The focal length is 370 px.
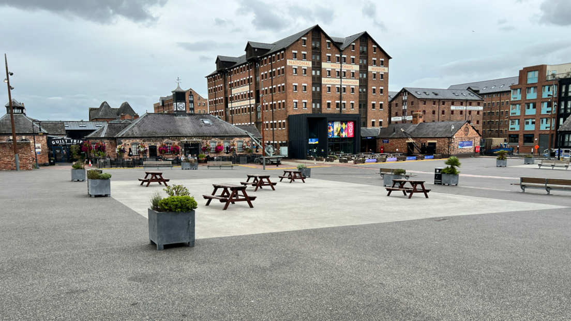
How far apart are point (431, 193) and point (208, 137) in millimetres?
36188

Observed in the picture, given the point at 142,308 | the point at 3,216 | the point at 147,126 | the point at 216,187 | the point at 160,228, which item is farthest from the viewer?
the point at 147,126

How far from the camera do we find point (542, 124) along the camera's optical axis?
72562mm

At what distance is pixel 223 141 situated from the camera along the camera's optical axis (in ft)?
163

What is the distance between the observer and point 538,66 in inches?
2832

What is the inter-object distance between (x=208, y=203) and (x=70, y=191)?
725 centimetres

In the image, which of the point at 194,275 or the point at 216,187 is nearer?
the point at 194,275

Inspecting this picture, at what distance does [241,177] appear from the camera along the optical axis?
25.4m

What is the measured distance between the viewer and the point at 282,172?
106ft

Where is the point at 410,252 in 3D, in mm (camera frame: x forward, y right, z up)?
(7492, 2544, -1880)

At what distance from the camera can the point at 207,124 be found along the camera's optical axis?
50469mm

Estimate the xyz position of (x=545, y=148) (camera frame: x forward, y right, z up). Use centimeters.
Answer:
(7138, 5042, 226)

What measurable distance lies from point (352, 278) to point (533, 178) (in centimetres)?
1572

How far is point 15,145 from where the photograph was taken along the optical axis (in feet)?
91.1

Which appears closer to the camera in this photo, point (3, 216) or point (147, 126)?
point (3, 216)

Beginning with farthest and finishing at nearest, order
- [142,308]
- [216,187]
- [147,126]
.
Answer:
[147,126] > [216,187] > [142,308]

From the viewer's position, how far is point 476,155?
191 feet

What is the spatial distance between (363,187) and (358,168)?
18127 mm

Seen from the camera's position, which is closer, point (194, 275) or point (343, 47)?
point (194, 275)

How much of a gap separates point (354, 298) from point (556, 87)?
8264cm

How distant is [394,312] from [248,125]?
57822 mm

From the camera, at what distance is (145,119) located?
156ft

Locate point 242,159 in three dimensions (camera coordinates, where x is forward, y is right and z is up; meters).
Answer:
(44.62, -5.24, 0.16)
